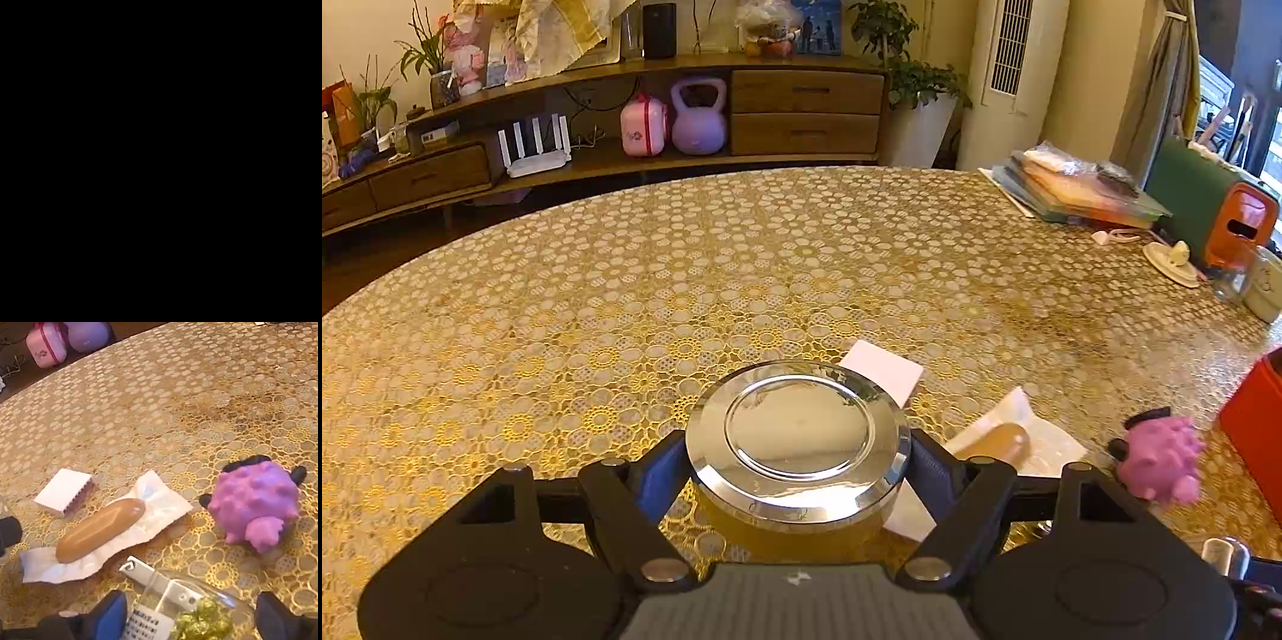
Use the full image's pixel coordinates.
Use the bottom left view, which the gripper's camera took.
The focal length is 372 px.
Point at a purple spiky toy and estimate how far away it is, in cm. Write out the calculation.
Location: (254, 511)
Edges: (238, 543), (264, 456)
Size in pixels = √((264 − 238)² + (543 − 456)²) = 91 px
True size ≈ 5.1 cm
Distance from the camera = focal length × true size / size in pixels = 372 × 5.1 / 91 = 20.8 cm
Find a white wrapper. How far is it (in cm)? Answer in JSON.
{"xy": [156, 508], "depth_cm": 25.0}
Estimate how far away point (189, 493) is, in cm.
26.6
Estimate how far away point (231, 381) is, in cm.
35.4
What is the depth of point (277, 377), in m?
0.341
